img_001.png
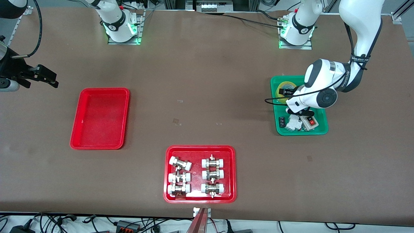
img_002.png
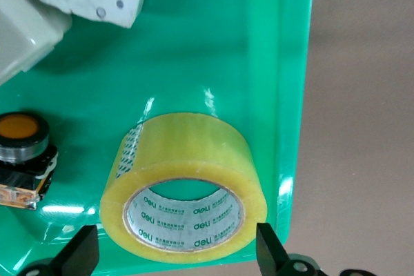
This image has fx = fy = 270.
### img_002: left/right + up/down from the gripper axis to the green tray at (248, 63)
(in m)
right 0.043 and up 0.101

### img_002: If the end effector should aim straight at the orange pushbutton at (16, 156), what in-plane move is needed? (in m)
left 0.096 and up 0.046

